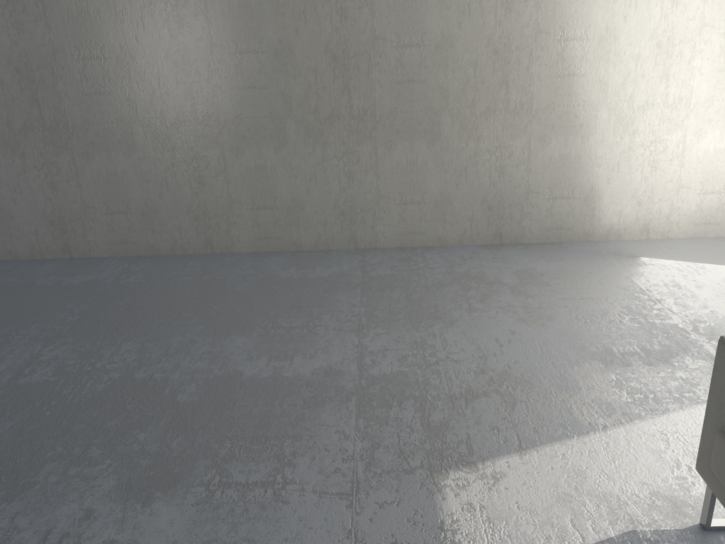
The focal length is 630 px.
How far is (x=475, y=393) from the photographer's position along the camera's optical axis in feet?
8.39

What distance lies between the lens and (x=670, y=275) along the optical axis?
12.1ft

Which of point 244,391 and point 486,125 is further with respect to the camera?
point 486,125

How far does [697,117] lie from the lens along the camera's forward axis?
13.2ft

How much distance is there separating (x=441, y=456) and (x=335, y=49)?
2684mm

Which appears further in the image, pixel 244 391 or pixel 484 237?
pixel 484 237

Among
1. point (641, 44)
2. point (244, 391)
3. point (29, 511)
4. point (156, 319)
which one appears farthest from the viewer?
point (641, 44)

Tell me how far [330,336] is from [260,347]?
346mm

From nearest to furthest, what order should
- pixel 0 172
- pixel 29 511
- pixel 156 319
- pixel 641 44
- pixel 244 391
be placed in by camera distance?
pixel 29 511 → pixel 244 391 → pixel 156 319 → pixel 641 44 → pixel 0 172

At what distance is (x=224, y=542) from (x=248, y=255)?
104 inches

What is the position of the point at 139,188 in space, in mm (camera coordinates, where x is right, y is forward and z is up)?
(-1498, 4223, 560)

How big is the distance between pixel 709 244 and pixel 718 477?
2.90 meters

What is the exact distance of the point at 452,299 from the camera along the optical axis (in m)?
3.47

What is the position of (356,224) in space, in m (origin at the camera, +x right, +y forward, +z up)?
(-0.04, 4.29, 0.33)

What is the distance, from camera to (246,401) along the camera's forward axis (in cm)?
257

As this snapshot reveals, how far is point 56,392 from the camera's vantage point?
2.69 metres

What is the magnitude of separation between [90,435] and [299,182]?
7.43 feet

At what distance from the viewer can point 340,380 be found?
2699 millimetres

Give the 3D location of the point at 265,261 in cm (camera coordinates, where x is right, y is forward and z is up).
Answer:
(-64, 418, 7)

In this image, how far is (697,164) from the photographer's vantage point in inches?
162

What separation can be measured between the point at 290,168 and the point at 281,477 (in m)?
2.47

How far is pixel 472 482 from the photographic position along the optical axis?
2057mm

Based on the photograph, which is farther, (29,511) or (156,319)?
(156,319)
